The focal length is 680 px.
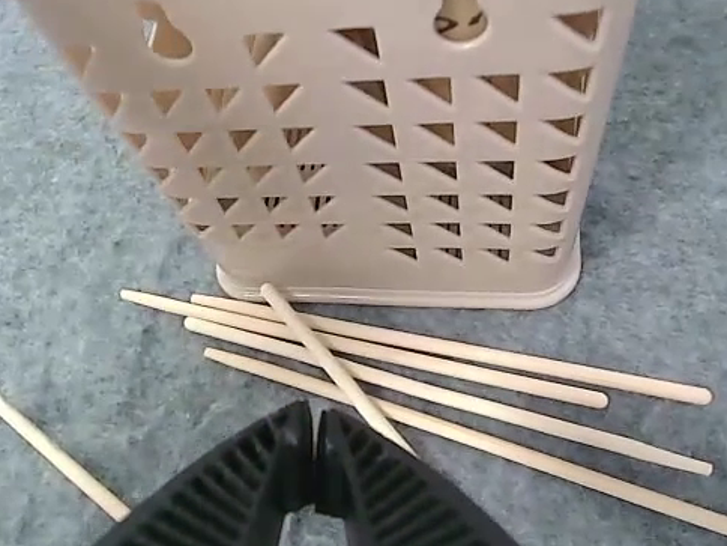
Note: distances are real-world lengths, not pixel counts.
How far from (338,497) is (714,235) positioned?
199 millimetres

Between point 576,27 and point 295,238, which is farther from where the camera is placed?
point 295,238

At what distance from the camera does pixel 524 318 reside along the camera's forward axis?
0.817 ft

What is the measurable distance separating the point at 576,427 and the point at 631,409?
0.020m

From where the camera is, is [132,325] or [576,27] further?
[132,325]

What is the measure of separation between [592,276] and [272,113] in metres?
0.140

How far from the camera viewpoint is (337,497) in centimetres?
11.5

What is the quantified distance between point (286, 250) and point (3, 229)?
6.33 inches

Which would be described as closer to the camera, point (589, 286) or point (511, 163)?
point (511, 163)

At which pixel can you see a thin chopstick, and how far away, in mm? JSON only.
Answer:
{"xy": [54, 458], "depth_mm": 251}

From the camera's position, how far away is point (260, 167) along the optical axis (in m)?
0.195

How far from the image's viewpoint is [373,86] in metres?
0.162

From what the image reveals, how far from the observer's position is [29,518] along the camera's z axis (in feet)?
0.794

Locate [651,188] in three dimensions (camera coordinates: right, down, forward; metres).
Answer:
(0.112, -0.032, 0.266)

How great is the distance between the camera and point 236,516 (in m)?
0.097

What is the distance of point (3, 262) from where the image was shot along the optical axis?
305 millimetres

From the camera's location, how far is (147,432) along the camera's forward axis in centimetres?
25.1

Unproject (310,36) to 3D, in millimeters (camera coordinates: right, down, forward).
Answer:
(-12, -51, 150)
